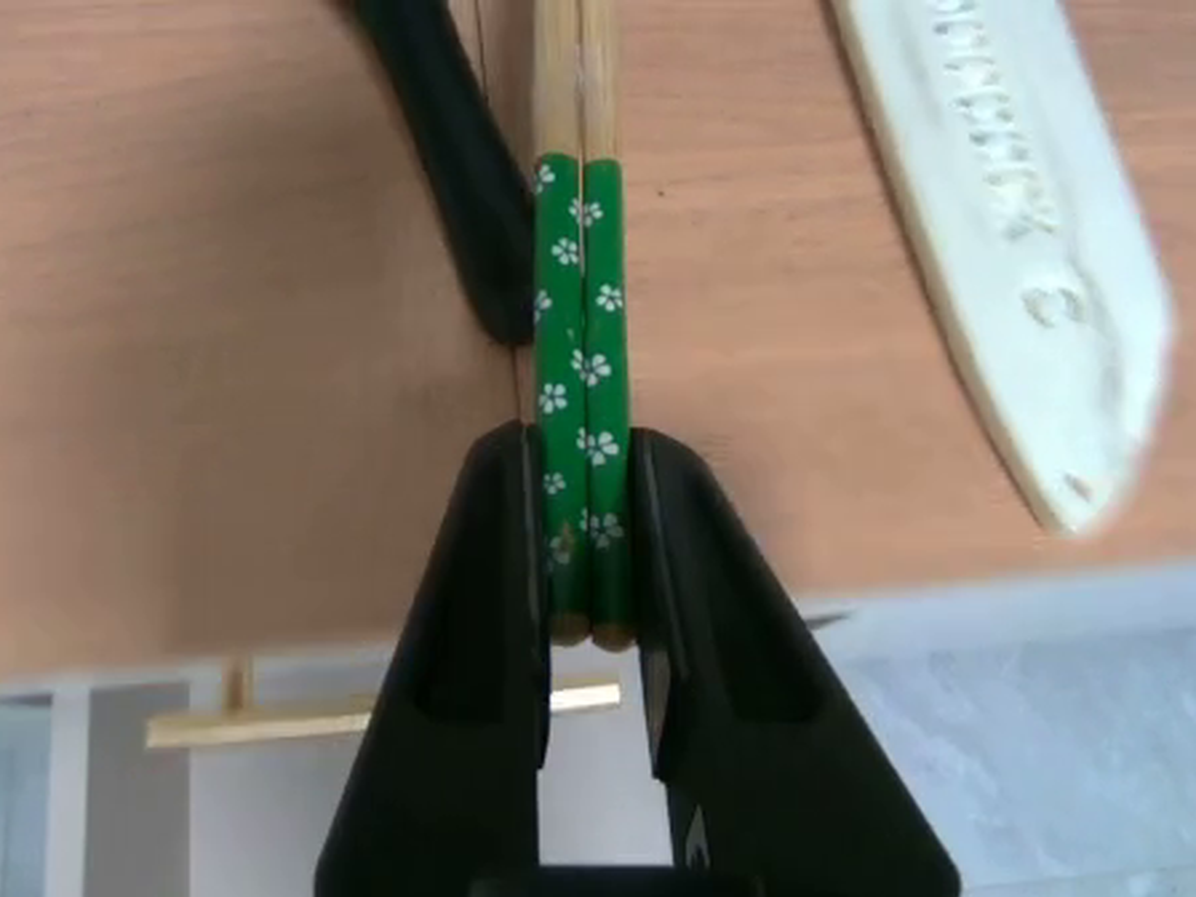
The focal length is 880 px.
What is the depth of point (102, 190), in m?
0.211
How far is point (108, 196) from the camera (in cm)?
21.1
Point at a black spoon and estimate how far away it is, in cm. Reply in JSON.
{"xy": [441, 161], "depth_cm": 19.7}
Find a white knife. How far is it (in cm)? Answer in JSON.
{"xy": [1002, 241], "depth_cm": 19.9}
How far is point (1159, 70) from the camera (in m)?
0.232
